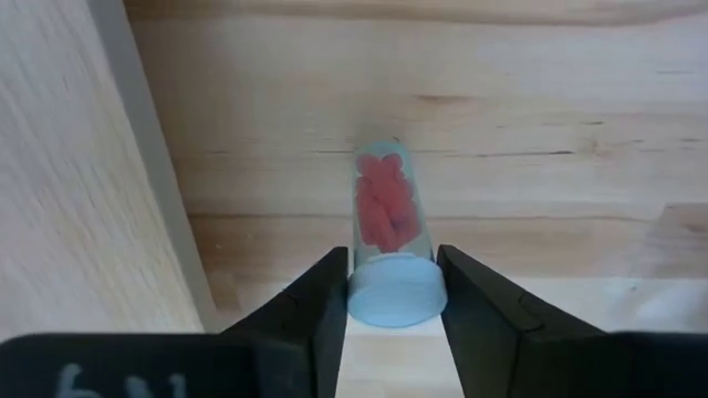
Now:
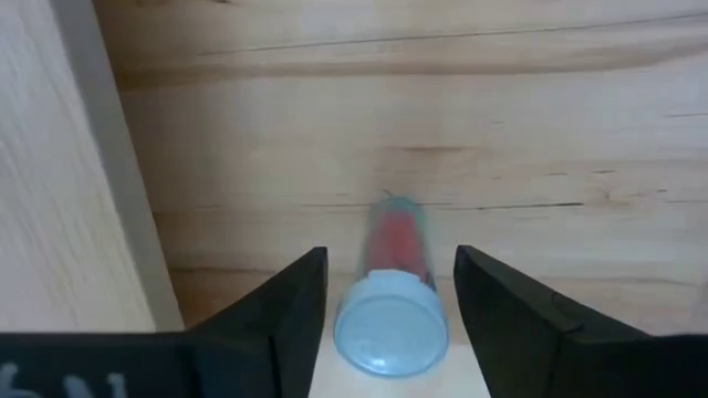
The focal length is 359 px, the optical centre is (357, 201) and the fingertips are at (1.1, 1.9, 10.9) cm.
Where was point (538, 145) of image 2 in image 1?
[538, 97]
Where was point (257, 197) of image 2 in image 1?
[260, 143]
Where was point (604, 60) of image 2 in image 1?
[610, 15]
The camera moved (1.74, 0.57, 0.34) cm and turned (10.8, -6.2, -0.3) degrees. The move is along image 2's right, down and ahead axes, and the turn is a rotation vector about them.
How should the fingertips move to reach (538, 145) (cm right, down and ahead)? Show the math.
Match in image 1: (538, 97)
Lens distortion: small
Without the rotation = (538, 97) rotated by (-10.8, 6.2, 0.3) degrees = (582, 164)
Parallax in x = 582 - 538 = 44 px
Pixels from centre = 582 - 357 = 225 px
Depth = (focal length * move right - pixels from centre * move ahead) / parallax = (359 * 1.74 - 225 * 0.34) / 44 = (624.66 - 76.5) / 44 = 548.16 / 44 = 12.5 cm
Right of the camera = (x - centre x) * depth / focal length = (538 - 357) * 12.5 / 359 = 6.3 cm
Down from the camera = (y - centre y) * depth / focal length = (145 - 201) * 12.5 / 359 = -1.9 cm
From the fingertips = (right, down, depth) - fingertips = (6.3, -1.9, 12.5) - (1.1, 1.9, 10.9) = (5.2, -3.8, 1.6) cm
Between the fingers? no
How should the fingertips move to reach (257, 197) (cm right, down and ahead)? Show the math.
Match in image 1: (260, 143)
Lens distortion: small
Without the rotation = (260, 143) rotated by (-10.8, 6.2, 0.3) degrees = (302, 211)
Parallax in x = 302 - 257 = 45 px
Pixels from centre = 302 - 357 = -55 px
Depth = (focal length * move right - pixels from centre * move ahead) / parallax = (359 * 1.74 - (-55) * 0.34) / 45 = (624.66 - (-18.7)) / 45 = 643.36 / 45 = 14.3 cm
Right of the camera = (x - centre x) * depth / focal length = (257 - 357) * 14.3 / 359 = -4.0 cm
Down from the camera = (y - centre y) * depth / focal length = (197 - 201) * 14.3 / 359 = -0.2 cm
From the fingertips = (right, down, depth) - fingertips = (-4.0, -0.2, 14.3) - (1.1, 1.9, 10.9) = (-5.1, -2.1, 3.4) cm
Between the fingers? no
